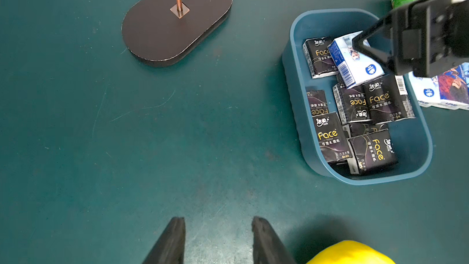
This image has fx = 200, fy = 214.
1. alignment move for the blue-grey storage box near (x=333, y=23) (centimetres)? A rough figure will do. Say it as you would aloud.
right: eighteen centimetres / up: eight centimetres
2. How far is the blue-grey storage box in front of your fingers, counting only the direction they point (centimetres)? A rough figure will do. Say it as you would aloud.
twenty-eight centimetres
